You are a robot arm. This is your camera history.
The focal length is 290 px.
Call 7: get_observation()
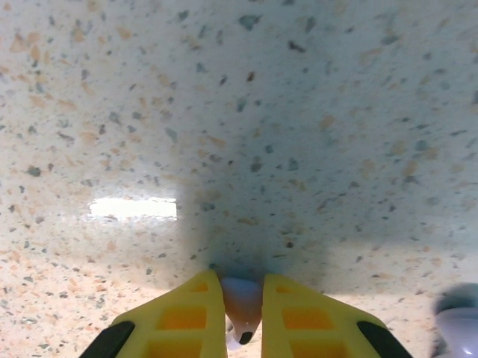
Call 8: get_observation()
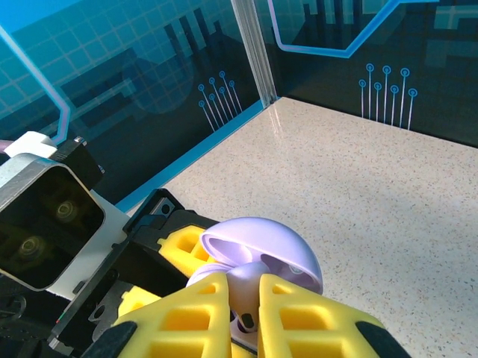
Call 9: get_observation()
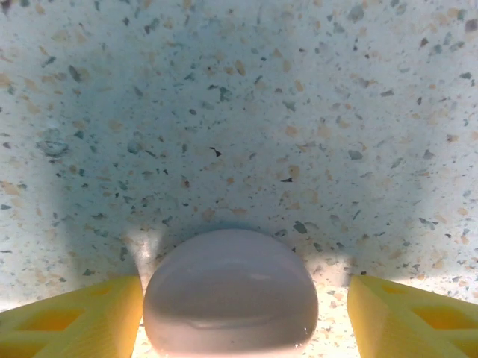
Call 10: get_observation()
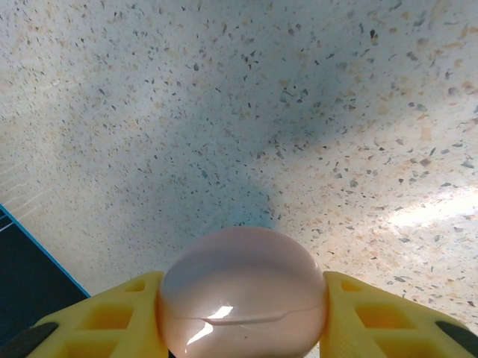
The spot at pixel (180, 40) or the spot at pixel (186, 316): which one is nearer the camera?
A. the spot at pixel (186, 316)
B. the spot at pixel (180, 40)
A.
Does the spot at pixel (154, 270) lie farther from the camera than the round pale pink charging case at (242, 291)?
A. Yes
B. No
A.
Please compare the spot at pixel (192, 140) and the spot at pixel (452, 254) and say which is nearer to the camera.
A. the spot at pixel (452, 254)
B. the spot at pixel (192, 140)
A.
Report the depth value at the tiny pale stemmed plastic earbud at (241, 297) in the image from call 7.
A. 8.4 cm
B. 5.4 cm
A.
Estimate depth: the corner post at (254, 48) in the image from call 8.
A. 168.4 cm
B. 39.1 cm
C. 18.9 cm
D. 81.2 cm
D.
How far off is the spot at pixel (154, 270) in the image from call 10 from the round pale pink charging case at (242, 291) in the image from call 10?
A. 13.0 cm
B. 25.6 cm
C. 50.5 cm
B.
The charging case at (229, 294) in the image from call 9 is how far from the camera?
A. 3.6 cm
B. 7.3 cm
B.
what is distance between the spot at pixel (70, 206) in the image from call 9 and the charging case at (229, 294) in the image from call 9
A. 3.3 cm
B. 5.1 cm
B.
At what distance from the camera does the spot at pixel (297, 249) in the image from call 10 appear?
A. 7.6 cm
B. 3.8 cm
A.
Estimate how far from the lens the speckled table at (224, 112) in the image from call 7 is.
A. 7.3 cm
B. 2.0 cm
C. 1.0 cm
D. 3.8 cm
A.
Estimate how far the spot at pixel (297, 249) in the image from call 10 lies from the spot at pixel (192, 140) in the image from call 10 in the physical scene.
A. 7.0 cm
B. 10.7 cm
B.
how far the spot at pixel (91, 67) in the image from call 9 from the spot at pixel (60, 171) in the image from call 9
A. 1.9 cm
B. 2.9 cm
B.
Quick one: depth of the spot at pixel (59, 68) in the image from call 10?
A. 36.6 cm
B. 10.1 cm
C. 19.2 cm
C.
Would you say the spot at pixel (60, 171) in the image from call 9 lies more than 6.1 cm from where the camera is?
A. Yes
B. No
A.
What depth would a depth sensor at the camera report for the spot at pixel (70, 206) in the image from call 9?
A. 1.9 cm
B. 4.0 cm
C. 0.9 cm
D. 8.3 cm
D.
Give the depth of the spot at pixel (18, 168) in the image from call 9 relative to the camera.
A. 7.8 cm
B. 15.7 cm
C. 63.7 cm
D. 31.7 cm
A.
